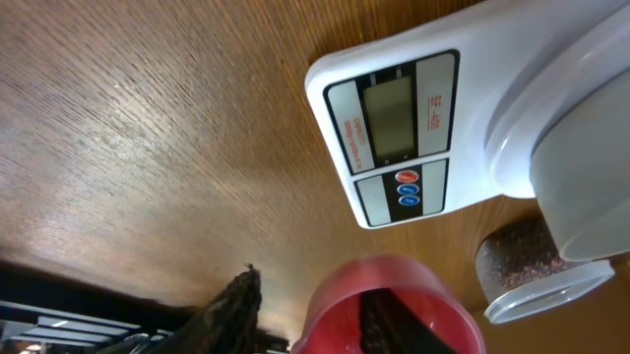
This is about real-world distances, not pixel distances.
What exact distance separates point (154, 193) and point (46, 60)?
8.5cm

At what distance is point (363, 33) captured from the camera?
13.3 cm

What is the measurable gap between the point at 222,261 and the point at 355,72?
0.656 ft

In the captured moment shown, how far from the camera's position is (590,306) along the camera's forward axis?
748mm

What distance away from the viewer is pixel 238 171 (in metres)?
0.183

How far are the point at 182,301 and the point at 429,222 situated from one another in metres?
0.251

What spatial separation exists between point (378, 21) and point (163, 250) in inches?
8.12

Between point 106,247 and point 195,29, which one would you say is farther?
point 106,247

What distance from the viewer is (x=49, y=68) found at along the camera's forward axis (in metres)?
0.116

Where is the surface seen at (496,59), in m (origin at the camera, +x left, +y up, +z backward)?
(-0.075, 0.049, -0.130)

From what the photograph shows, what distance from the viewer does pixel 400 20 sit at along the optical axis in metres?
0.132

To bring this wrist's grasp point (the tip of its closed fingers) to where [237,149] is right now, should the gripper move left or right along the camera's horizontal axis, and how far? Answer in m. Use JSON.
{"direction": "left", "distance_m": 0.040}

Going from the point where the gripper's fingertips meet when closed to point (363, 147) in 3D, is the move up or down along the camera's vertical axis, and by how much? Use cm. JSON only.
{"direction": "up", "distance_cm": 4.9}

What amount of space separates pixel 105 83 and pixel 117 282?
0.194 metres

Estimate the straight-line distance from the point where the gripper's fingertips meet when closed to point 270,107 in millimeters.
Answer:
90

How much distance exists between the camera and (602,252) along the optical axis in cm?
16.9

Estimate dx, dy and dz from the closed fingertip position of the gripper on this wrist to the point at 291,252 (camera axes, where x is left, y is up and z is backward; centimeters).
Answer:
(2.0, -3.2, -18.6)

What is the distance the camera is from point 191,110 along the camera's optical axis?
0.472 ft

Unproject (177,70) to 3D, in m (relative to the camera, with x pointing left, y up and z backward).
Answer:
(0.055, 0.043, -0.128)

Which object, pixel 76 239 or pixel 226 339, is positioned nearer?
pixel 226 339

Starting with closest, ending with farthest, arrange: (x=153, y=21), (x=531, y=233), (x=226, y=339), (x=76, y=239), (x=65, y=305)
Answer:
(x=226, y=339), (x=153, y=21), (x=76, y=239), (x=65, y=305), (x=531, y=233)

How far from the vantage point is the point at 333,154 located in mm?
169

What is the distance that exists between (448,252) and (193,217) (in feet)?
0.979

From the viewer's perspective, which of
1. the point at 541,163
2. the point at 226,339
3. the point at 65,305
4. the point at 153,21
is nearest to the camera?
the point at 226,339

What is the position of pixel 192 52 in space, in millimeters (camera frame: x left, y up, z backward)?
(48, 48, -123)

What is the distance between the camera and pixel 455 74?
0.133 meters

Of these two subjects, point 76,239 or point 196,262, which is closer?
point 76,239
